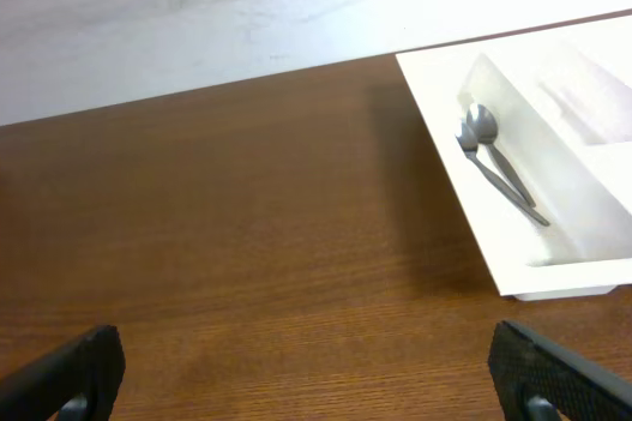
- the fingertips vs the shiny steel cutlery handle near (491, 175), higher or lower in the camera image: Lower.
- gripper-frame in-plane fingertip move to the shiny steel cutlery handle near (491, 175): Right: 159 millimeters and down: 54 millimeters.
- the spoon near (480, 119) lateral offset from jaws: Right: 163 millimeters.
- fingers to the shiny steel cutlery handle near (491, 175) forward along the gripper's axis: 247 millimeters.
